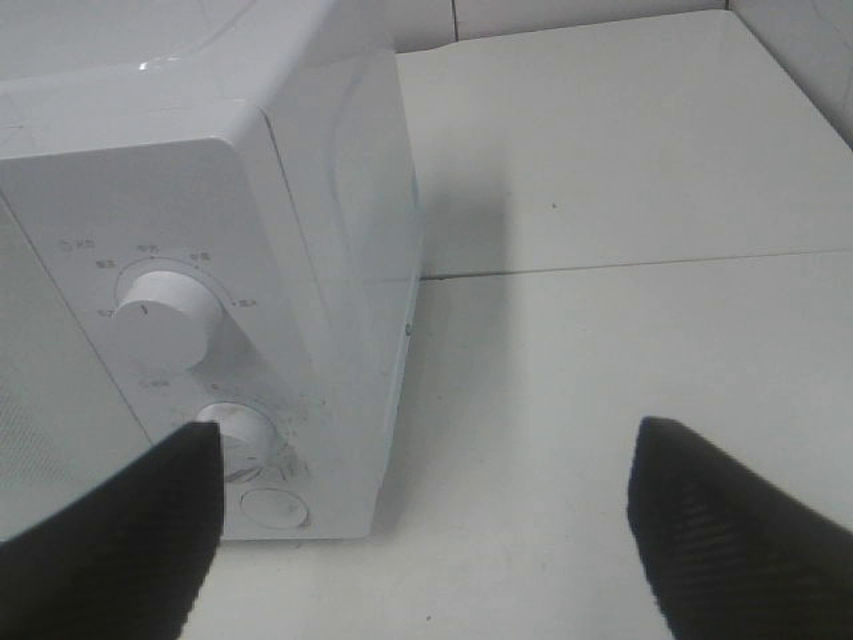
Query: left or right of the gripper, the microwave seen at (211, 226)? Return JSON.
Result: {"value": "left"}
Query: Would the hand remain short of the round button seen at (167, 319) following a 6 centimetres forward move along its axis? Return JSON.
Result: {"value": true}
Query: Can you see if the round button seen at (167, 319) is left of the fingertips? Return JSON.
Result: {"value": true}
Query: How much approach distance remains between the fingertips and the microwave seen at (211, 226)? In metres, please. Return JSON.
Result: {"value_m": 0.134}
